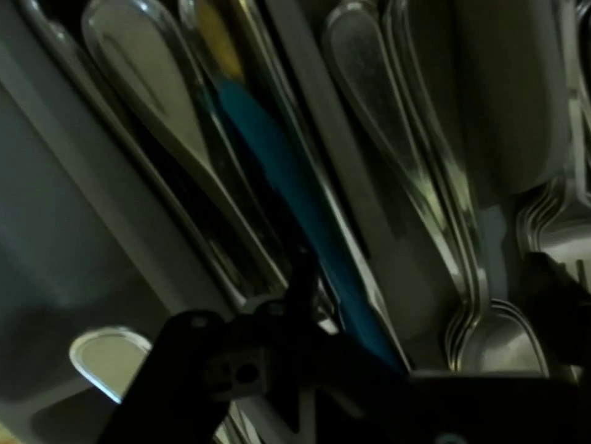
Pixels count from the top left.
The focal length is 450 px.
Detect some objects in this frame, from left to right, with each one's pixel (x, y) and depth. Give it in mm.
blue handled utensil: [282, 168]; 140 mm
silver spoon: [503, 341]; 189 mm

